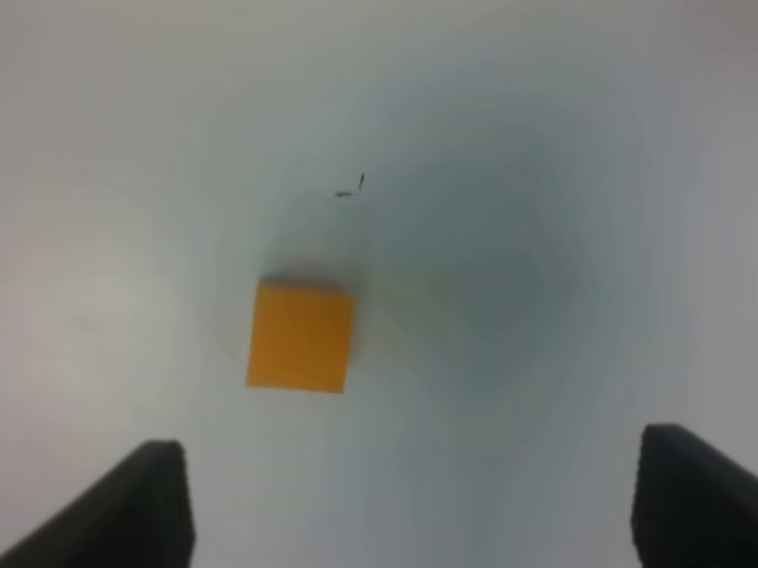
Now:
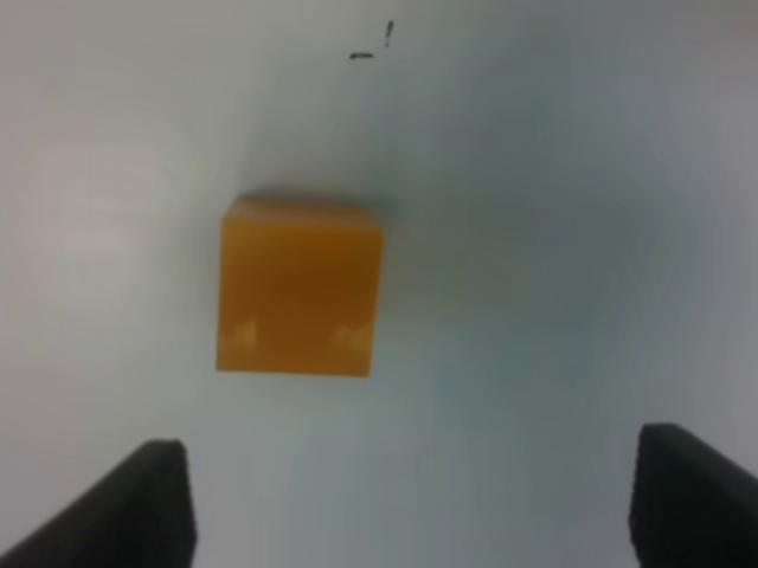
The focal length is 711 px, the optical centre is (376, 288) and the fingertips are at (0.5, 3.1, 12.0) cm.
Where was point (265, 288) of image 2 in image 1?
[281, 332]
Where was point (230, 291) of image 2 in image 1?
[259, 333]
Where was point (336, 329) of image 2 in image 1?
[324, 360]
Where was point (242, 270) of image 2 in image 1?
[267, 320]
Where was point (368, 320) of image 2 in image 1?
[344, 355]
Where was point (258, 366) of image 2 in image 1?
[274, 382]
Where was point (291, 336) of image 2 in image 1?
[296, 364]
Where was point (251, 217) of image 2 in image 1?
[274, 288]
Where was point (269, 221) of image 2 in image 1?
[286, 290]
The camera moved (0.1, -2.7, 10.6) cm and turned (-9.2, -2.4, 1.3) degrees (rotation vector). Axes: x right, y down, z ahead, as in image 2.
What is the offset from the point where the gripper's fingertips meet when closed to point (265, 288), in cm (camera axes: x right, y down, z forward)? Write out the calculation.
Same point in image 1: (281, 332)
Lens distortion: small
With the camera's turn undone = (281, 332) rotated by (9.2, 2.4, -1.3) degrees = (311, 219)
Shift in y = 219 − 288 = -69 px
Pixels from centre = 219 − 288 = -69 px
Depth = (focal length × move down − pixels from centre × move ahead) / shift = (711 × (-2.7) − (-69) × 10.6) / (-69) = (-1919.7 − (-731.4)) / (-69) = -1188.3 / (-69) = 17.2 cm
Right of the camera = (x − centre x) × depth / focal length = (265 − 376) × 17.2 / 711 = -2.7 cm
Down from the camera = (y − centre y) × depth / focal length = (288 − 288) × 17.2 / 711 = 0.0 cm
Offset = (right, down, depth) − fingertips = (-2.7, 0.0, 17.2) − (0.5, 3.1, 12.0) = (-3.2, -3.1, 5.2) cm
Between the fingers? no
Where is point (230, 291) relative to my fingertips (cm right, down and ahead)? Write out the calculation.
Same point in image 1: (259, 333)
Lens distortion: small
With the camera's turn undone = (259, 333) rotated by (9.2, 2.4, -1.3) degrees = (289, 221)
Shift in y = 221 − 291 = -70 px
Pixels from centre = 221 − 288 = -67 px
Depth = (focal length × move down − pixels from centre × move ahead) / shift = (711 × (-2.7) − (-67) × 10.6) / (-70) = (-1919.7 − (-710.2)) / (-70) = -1209.5 / (-70) = 17.3 cm
Right of the camera = (x − centre x) × depth / focal length = (230 − 376) × 17.3 / 711 = -3.6 cm
Down from the camera = (y − centre y) × depth / focal length = (291 − 288) × 17.3 / 711 = 0.1 cm
Offset = (right, down, depth) − fingertips = (-3.6, 0.1, 17.3) − (0.5, 3.1, 12.0) = (-4.1, -3.0, 5.3) cm
Between the fingers? no
